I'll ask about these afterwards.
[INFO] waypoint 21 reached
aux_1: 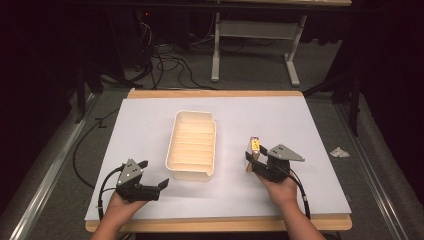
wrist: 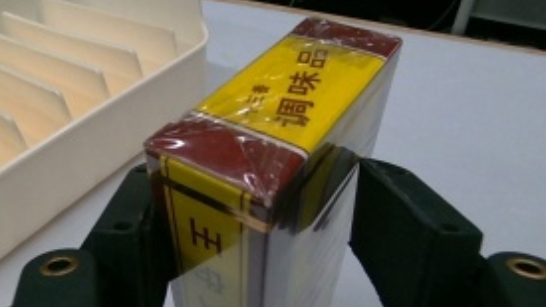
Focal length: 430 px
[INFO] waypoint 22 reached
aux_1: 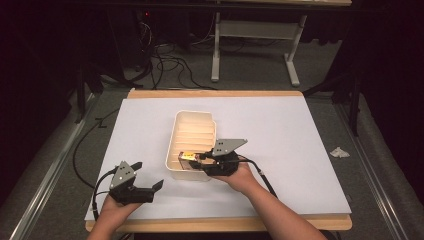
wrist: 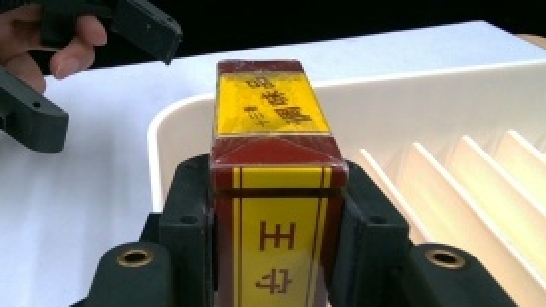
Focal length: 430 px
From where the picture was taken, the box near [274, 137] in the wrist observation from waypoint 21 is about 5.9 cm away.
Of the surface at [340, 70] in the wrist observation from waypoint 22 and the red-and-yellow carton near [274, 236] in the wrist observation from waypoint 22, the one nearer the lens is the red-and-yellow carton near [274, 236] in the wrist observation from waypoint 22.
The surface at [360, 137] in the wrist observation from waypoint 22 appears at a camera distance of 19.7 cm.
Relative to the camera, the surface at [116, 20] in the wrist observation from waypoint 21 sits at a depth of 26.2 cm.
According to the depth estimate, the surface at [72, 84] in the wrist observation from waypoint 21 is 22.1 cm from the camera.
